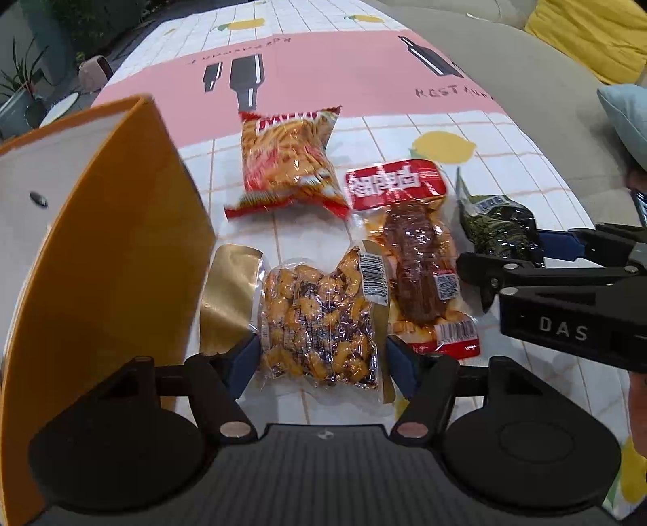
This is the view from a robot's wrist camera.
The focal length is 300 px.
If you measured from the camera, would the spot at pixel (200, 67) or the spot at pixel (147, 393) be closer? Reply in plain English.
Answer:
I'd say the spot at pixel (147, 393).
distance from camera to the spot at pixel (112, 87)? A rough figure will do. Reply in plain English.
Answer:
Estimated at 358 mm.
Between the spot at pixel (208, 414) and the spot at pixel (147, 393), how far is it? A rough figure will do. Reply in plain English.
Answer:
Close to 20 mm.
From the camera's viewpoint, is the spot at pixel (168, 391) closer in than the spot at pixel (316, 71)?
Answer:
Yes.
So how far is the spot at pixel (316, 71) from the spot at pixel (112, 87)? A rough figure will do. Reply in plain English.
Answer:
I'd say 375 mm.
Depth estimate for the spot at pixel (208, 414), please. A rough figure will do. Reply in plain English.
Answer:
64 mm from the camera.
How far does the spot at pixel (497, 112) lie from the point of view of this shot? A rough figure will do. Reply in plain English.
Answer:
280 mm from the camera.
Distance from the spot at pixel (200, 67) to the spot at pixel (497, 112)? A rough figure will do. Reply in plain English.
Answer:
approx 412 mm
